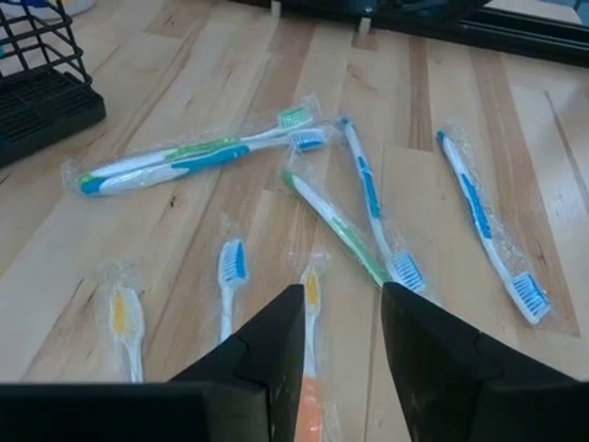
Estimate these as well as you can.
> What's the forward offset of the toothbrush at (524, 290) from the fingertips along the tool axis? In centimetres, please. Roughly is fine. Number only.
12
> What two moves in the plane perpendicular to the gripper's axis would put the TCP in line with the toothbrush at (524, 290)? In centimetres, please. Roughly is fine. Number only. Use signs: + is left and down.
(-12, 7)
